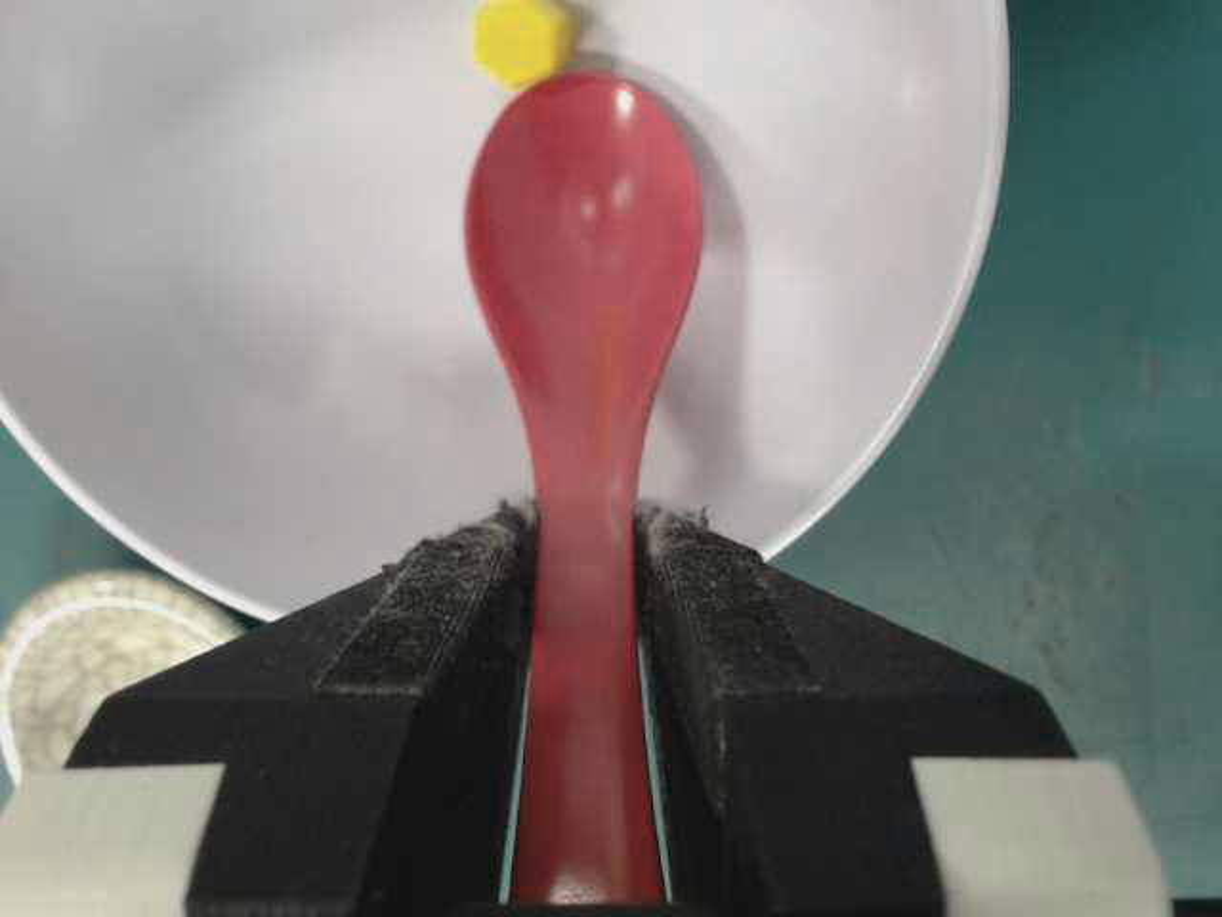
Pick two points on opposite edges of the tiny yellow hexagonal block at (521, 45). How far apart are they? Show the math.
Actual size ≈ 1.6 cm
Endpoints: (472, 45), (575, 45)
Size in the image = 575 - 472 = 103 px
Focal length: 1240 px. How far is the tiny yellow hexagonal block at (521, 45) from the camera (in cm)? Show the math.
Depth = focal length · actual size / size in the image = 1240 · 1.6 / 103 = 19.3 cm
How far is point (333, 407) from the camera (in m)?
0.201
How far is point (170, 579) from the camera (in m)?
0.228
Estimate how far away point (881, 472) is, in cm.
23.6
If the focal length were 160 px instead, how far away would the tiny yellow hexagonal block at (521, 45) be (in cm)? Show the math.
Depth = focal length · actual size / size in the image = 160 · 1.6 / 103 = 2.5 cm
